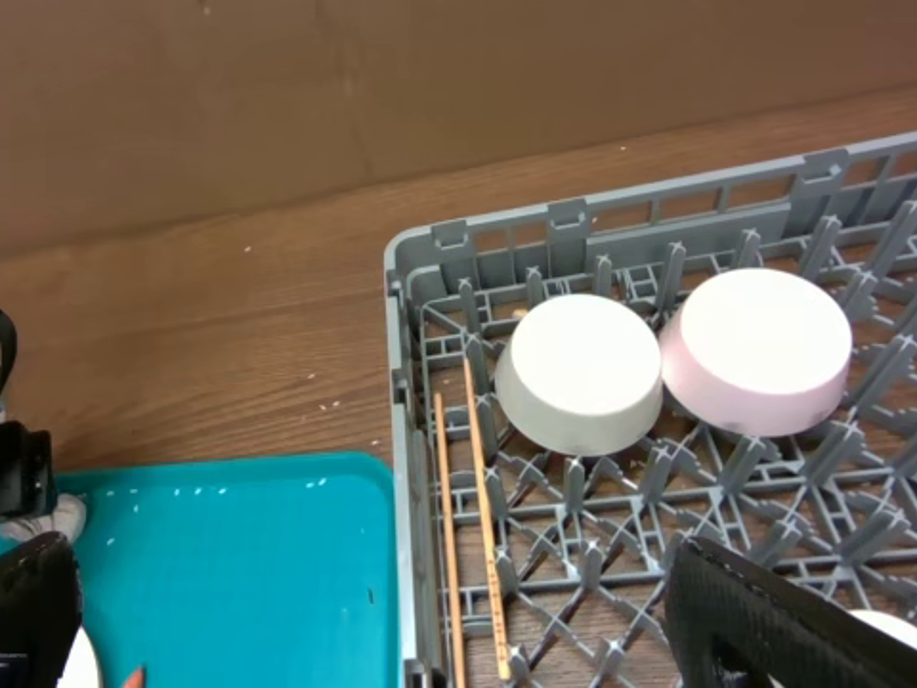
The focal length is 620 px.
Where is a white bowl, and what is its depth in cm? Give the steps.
Position in the image: (577, 371)
Edge pixels: (495, 375), (660, 375)
Apparent size = 660 - 495 = 165 px
Physical size ~ 10.8 cm
Distance = focal length * physical size / apparent size = 620 * 10.8 / 165 = 40.6 cm
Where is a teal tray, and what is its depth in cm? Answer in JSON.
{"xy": [234, 551], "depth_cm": 50.4}
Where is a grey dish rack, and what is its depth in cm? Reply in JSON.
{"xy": [849, 503], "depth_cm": 39.8}
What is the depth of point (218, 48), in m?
0.58
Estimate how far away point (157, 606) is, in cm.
49.3
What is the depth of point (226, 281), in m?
0.69
